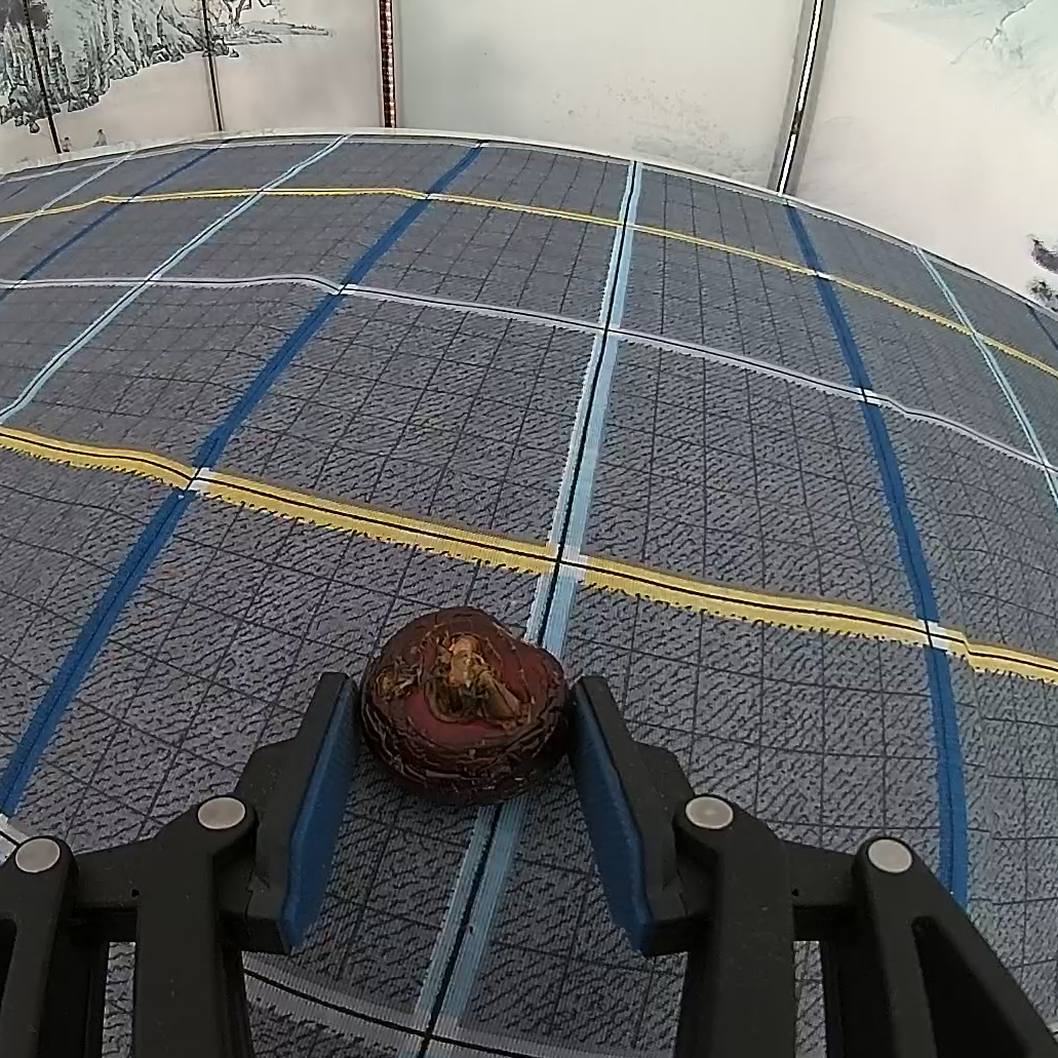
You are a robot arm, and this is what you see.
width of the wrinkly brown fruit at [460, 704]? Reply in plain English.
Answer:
Roughly 1.5 inches.
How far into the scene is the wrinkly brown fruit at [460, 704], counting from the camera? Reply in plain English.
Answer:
That's 4.1 inches.
